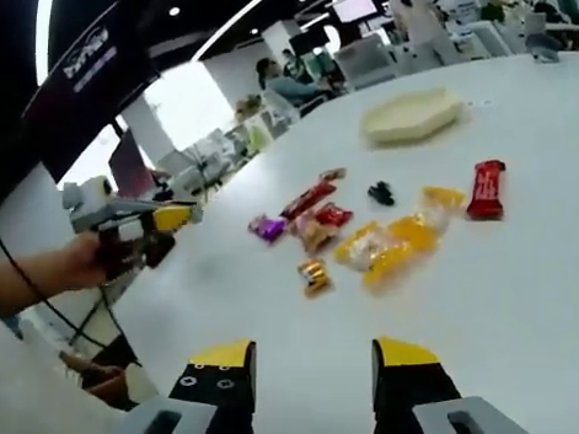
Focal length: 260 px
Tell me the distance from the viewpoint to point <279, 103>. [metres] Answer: 2.47
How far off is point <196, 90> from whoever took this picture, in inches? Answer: 182
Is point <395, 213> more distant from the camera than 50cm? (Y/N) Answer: N
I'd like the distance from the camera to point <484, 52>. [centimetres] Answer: 204
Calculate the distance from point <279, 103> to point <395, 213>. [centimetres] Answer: 250
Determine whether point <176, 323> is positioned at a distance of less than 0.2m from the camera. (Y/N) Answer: N
